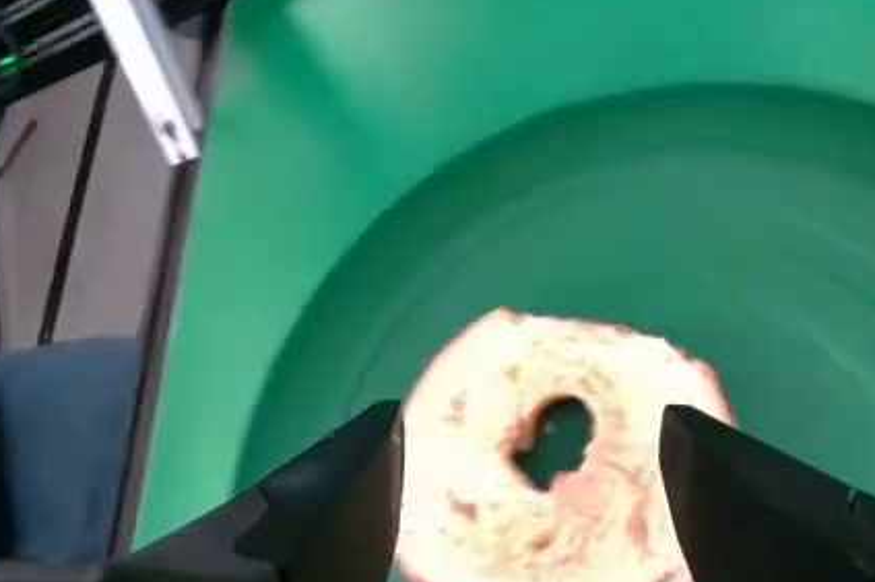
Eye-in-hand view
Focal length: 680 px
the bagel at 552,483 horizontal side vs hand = right
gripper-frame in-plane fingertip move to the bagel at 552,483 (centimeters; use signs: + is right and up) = (1, -5)
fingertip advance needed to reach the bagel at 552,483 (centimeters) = 6
